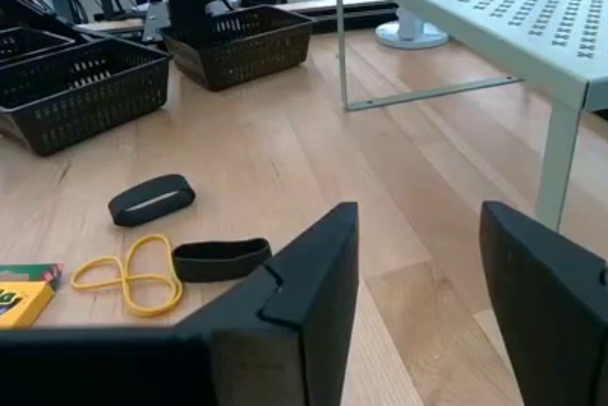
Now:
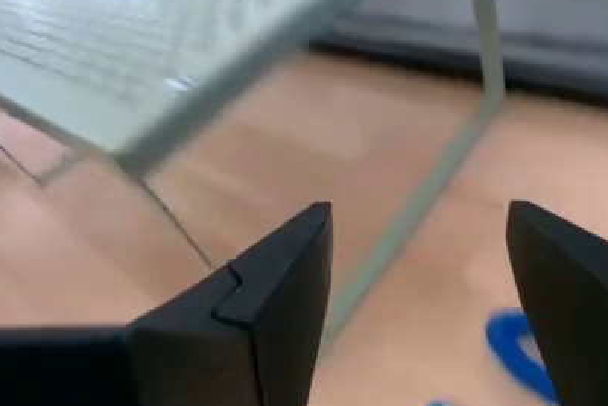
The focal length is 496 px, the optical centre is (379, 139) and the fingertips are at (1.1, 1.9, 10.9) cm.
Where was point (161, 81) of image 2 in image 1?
out of view
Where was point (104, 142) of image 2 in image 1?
[581, 73]
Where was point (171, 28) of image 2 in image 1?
out of view
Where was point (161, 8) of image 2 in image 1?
[595, 10]
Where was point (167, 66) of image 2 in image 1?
out of view
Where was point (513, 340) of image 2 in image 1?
out of view
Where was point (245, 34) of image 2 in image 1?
out of view
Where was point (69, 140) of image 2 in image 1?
[523, 67]
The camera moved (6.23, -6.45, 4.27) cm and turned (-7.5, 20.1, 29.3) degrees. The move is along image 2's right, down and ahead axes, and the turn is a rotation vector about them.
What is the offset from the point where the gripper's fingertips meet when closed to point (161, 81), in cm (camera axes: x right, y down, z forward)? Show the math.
In image 1: out of view, so can't triangulate
Depth ≈ 16.1 cm
Right of the camera = (x − centre x) × depth / focal length = (161 − 379) × 16.1 / 496 = -7.1 cm
Down from the camera = (y − centre y) × depth / focal length = (81 − 139) × 16.1 / 496 = -1.9 cm
Offset = (right, down, depth) − fingertips = (-7.1, -1.9, 16.1) − (1.1, 1.9, 10.9) = (-8.2, -3.8, 5.2) cm
If I closed now, would that point be between the fingertips? no
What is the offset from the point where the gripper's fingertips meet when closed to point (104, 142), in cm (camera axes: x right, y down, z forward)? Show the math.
In image 1: (581, 73)
Lens distortion: small
Corrected for the turn = (581, 73) rotated by (7.5, -20.1, -29.3) degrees = (336, -33)
Disparity in x = 336 − 104 = 232 px
Pixels from centre = 336 − 379 = -43 px
Depth = (focal length × move right − pixels from centre × move ahead) / disparity = (496 × 6.23 − (-43) × 4.27) / 232 = (3090.08 − (-183.61)) / 232 = 3273.69 / 232 = 14.1 cm
Right of the camera = (x − centre x) × depth / focal length = (104 − 379) × 14.1 / 496 = -7.8 cm
Down from the camera = (y − centre y) × depth / focal length = (142 − 139) × 14.1 / 496 = 0.1 cm
Offset = (right, down, depth) − fingertips = (-7.8, 0.1, 14.1) − (1.1, 1.9, 10.9) = (-8.9, -1.8, 3.2) cm
If I closed now, would that point be between the fingertips? no
